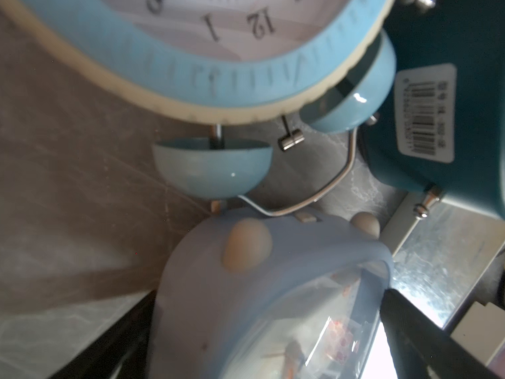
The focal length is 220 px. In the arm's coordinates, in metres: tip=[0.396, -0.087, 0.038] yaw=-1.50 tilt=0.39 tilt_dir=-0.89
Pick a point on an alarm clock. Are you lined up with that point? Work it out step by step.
Alarm clock: pixel (480, 134)
Spot straight below the gripper: (262, 270)
Error right in the picture ≈ 0.054 m
Error up in the picture ≈ 0.066 m
Picture right, in the arm's axes = (cos(yaw), sin(yaw)) = (cos(-1.50), sin(-1.50)) = (0.071, -0.997)
Picture up, in the arm's axes = (-sin(yaw), cos(yaw)) = (0.997, 0.071)
Move = error right * picture right + error up * picture up = 0.054 * (0.071, -0.997) + 0.066 * (0.997, 0.071) = (0.070, -0.049) m
New position = tip + move = (0.396, -0.087) + (0.070, -0.049) = (0.466, -0.136) m
Length of the move = sqrt(0.070^2 + (-0.049)^2) = 0.085 m
Lined up (within 0.02 m)? 0.085 >= 0.02, so no
